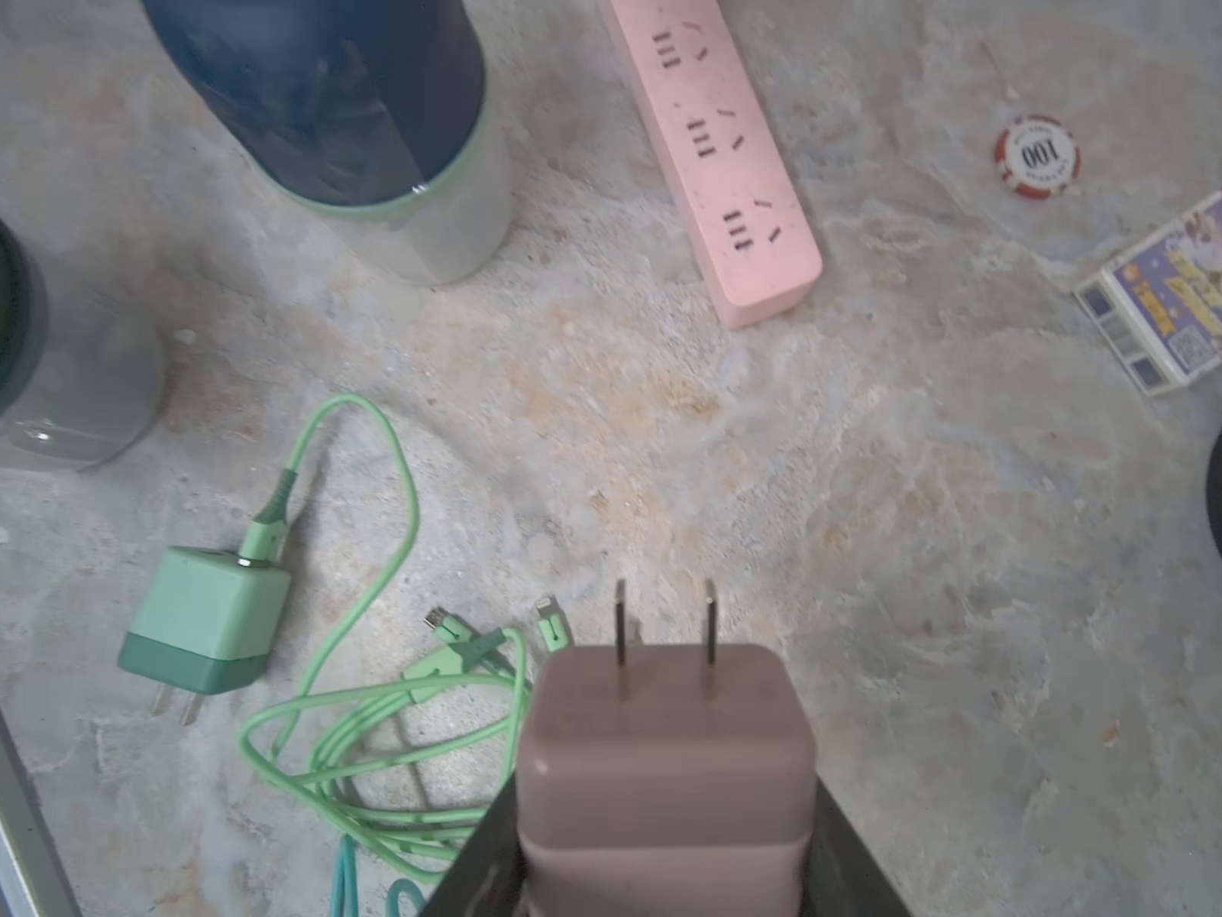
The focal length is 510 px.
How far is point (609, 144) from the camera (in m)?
0.256
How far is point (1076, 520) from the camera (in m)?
0.237
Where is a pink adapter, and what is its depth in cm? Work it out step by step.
Location: (667, 763)
Opposite edges: (518, 757), (815, 757)
Size in the image = 815 - 518 = 297 px
True size ~ 3.8 cm
Depth = focal length * true size / size in the image = 510 * 3.8 / 297 = 6.5 cm
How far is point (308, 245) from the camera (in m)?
0.247
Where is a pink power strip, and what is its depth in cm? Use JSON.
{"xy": [722, 158], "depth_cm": 22.6}
